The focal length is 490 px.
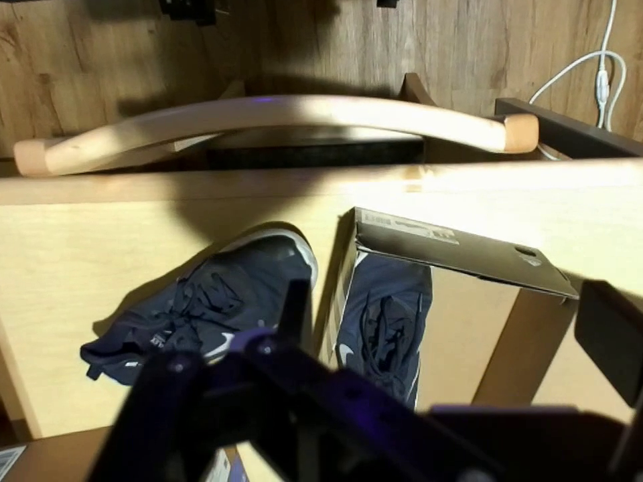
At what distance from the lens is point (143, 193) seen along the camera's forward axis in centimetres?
56.2

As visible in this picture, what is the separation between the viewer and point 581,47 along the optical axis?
1.216m

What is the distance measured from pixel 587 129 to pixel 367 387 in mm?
792

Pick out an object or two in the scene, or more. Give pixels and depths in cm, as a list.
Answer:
- loose sneaker (201, 308): 54.4 cm

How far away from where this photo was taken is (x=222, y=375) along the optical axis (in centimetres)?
11.4

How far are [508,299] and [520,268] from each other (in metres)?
0.126

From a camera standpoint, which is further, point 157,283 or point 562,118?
point 562,118

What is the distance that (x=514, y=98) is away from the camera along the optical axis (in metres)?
1.244

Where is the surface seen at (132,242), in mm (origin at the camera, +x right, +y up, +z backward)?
(-219, -2, -586)

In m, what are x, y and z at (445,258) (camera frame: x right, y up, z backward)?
(0.122, -0.017, -0.474)

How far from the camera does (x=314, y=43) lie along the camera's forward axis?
4.035 feet

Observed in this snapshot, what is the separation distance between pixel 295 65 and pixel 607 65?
0.806 m

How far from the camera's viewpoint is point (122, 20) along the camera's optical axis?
1216mm

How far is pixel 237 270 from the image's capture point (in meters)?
0.530

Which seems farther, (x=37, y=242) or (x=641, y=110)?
(x=641, y=110)

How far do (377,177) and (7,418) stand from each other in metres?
1.049

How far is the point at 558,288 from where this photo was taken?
0.465 meters

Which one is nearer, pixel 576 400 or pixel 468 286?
pixel 576 400
